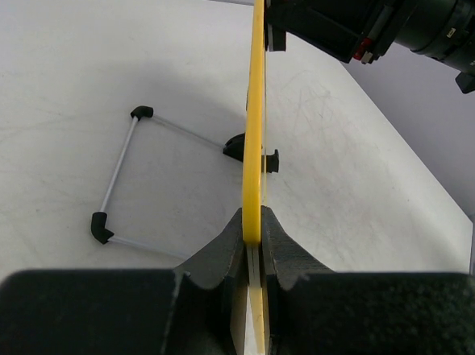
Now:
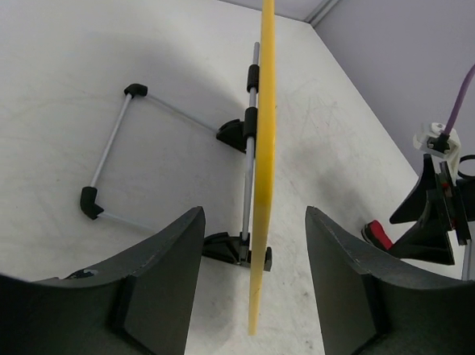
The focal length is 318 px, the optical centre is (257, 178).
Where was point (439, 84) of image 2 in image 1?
[435, 62]
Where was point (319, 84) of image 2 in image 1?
[311, 74]
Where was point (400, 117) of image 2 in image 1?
[397, 100]
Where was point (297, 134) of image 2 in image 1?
[290, 131]
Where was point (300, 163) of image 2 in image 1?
[294, 160]
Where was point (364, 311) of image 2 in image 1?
on the gripper
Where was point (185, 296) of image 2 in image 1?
on the gripper
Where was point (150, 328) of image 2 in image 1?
on the gripper
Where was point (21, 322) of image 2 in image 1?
on the gripper
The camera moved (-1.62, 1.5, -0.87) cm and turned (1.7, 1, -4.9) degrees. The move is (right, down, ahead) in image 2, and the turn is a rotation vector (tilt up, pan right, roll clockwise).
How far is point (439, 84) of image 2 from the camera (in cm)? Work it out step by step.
Same point in image 1: (435, 62)
Lens distortion: small
Without the rotation = (435, 62) rotated by (-1.7, -1, 4.9) degrees = (435, 89)
Disparity in y = 89 - 84 = 5 px, too small to triangulate
Depth: about 76.7 cm
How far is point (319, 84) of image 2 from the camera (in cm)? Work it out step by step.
Same point in image 1: (311, 74)
Lens distortion: small
Without the rotation = (311, 74) rotated by (-1.7, -1, 4.9) degrees = (313, 89)
Disparity in x = 313 - 319 = -6 px, too small to triangulate
Depth: about 68.7 cm
